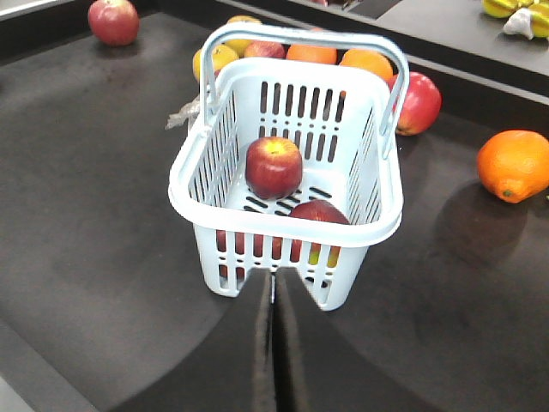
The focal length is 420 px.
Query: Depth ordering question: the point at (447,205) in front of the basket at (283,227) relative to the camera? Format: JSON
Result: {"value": false}
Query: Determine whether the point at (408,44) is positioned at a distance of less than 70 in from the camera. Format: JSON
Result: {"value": true}
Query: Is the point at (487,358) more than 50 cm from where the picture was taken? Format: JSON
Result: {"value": false}
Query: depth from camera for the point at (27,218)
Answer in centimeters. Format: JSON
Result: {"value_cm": 49.4}
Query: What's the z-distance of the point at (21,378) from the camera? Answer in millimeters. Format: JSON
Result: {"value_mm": 351}
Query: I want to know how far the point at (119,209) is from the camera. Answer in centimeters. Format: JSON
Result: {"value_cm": 51.8}
